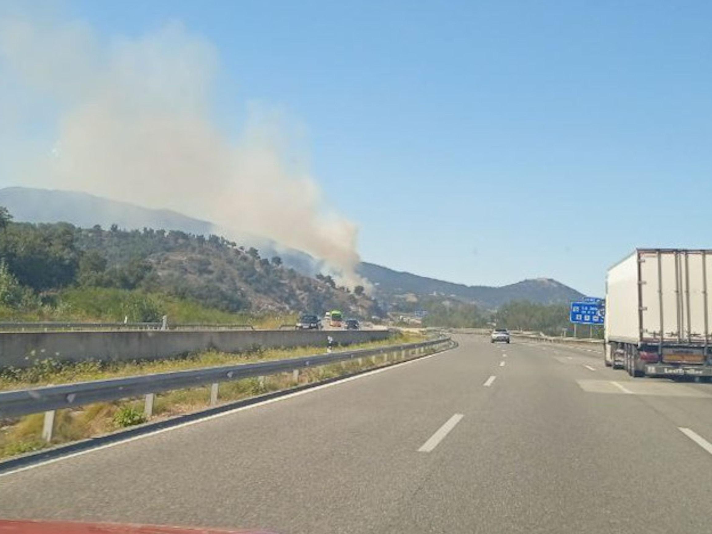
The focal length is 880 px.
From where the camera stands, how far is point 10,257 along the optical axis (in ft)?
212

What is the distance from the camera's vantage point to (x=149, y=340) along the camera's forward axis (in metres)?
25.6

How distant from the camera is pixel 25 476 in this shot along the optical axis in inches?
332

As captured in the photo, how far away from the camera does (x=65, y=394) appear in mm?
10477

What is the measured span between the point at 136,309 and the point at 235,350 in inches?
968

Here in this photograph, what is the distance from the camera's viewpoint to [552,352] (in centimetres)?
5347

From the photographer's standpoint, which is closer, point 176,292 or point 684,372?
point 684,372

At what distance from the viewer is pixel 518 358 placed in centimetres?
3988

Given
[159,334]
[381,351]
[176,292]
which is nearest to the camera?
[159,334]

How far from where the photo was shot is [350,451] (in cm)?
1039

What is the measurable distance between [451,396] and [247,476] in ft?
33.7

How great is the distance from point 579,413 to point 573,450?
491 centimetres

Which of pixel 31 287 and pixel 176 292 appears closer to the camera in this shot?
pixel 31 287

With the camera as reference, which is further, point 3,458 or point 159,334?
point 159,334

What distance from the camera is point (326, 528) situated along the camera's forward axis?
21.5ft

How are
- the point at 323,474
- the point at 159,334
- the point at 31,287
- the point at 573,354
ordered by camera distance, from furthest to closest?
the point at 31,287 → the point at 573,354 → the point at 159,334 → the point at 323,474

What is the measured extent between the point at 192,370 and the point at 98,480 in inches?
223

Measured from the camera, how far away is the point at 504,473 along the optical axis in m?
9.26

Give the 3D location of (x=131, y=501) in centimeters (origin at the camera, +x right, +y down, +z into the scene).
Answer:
(-188, 196, 733)

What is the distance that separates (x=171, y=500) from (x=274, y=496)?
2.94ft

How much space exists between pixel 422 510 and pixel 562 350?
54727mm

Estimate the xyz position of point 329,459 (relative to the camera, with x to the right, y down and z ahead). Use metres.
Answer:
(-0.30, 2.13, 9.80)

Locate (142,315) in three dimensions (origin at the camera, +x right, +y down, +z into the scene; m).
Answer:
(-13.27, 3.03, 54.15)
